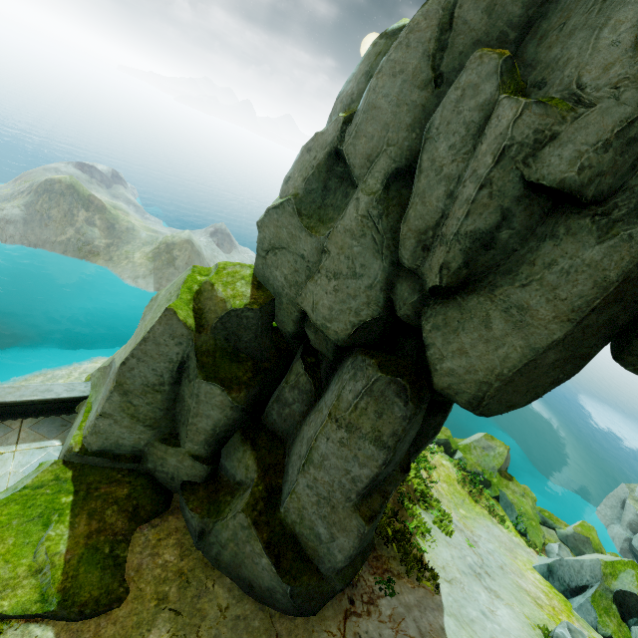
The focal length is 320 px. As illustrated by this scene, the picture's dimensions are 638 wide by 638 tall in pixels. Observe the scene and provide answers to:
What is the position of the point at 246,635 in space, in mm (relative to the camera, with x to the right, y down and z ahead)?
(-1718, 7523, 7582)

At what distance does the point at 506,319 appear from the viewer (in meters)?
5.18

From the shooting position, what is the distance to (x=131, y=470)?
31.3 ft

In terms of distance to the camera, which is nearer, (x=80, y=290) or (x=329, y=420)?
(x=329, y=420)

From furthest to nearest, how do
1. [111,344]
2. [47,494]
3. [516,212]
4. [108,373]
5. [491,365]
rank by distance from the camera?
[111,344], [108,373], [47,494], [491,365], [516,212]

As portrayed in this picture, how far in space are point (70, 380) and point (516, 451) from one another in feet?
171

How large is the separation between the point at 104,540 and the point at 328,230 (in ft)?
30.6

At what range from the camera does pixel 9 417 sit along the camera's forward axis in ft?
33.3

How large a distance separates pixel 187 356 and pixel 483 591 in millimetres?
12375

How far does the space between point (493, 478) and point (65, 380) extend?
30707 millimetres

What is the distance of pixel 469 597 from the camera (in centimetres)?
1005

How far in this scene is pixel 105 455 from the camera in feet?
30.9

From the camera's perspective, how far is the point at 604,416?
73438 mm

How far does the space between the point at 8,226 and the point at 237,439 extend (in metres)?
42.7

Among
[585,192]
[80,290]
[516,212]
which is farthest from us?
[80,290]

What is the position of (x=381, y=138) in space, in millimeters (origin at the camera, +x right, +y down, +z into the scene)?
(1200, -3485, 6145)

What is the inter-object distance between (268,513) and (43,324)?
35.2 metres

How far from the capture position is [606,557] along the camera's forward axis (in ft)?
45.8

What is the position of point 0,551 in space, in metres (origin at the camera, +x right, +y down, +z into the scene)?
(-7.07, 5.17, 7.08)

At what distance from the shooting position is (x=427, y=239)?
226 inches

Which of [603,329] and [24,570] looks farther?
[24,570]

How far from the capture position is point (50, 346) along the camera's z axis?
29016mm
